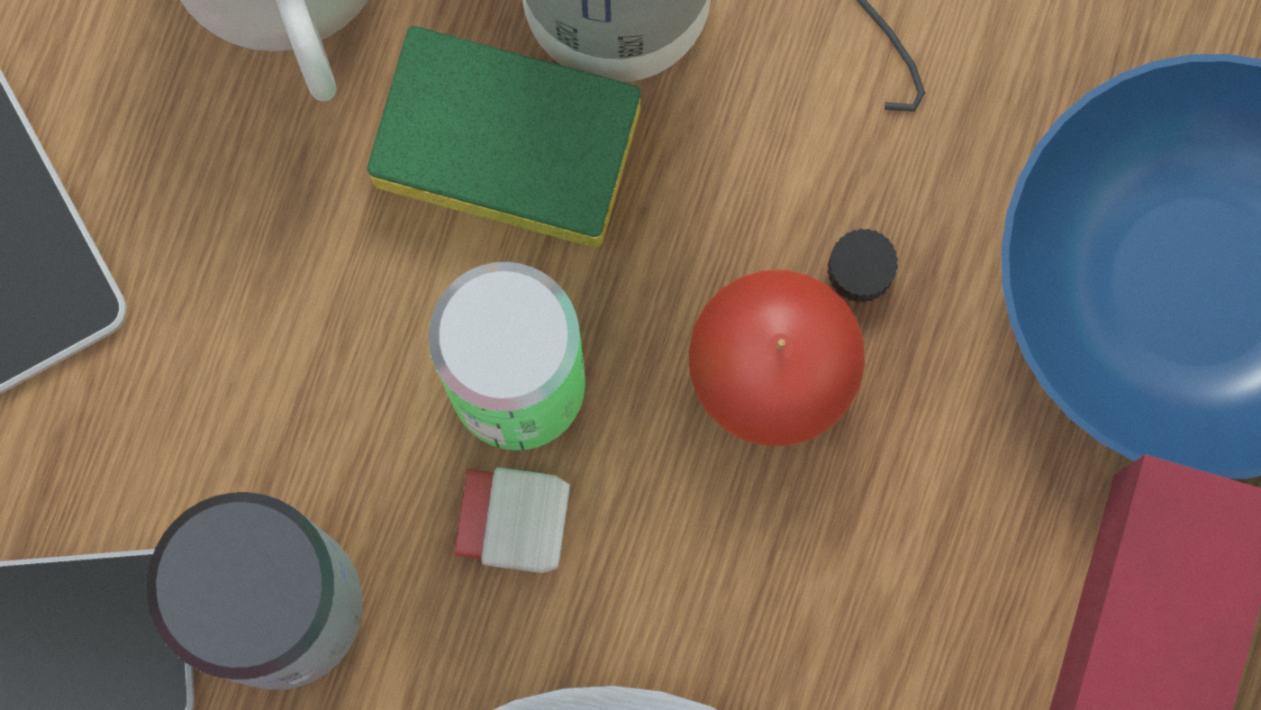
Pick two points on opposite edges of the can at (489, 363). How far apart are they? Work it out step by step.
True span ≈ 5.1 cm
Opposite edges: (442, 383), (578, 328)
Apparent span = √((578 - 442)² + (383 - 328)²) = 147 px
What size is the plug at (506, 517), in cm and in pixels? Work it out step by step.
True span ≈ 4.0 cm
Opposite edges: (461, 511), (564, 526)
Apparent span = √((564 - 461)² + (526 - 511)²) = 104 px
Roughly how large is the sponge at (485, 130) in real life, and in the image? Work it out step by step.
True span ≈ 9.6 cm
Opposite edges: (386, 104), (623, 168)
Apparent span = √((623 - 386)² + (168 - 104)²) = 245 px
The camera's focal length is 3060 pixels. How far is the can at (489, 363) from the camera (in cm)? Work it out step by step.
Depth = focal length · true span / apparent span = 3060 · 5.1 / 147 = 106.2 cm
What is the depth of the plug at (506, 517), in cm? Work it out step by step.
Depth = focal length · true span / apparent span = 3060 · 4.0 / 104 = 117.7 cm
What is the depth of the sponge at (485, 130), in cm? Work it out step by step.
Depth = focal length · true span / apparent span = 3060 · 9.6 / 245 = 119.9 cm
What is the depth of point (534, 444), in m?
1.184
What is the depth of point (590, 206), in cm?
118.2
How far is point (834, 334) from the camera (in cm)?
114.8
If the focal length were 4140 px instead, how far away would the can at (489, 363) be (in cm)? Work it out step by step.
Depth = focal length · true span / apparent span = 4140 · 5.1 / 147 = 143.6 cm
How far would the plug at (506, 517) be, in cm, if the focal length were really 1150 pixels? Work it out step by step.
Depth = focal length · true span / apparent span = 1150 · 4.0 / 104 = 44.2 cm
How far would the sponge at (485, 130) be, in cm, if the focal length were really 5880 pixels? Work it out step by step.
Depth = focal length · true span / apparent span = 5880 · 9.6 / 245 = 230.4 cm
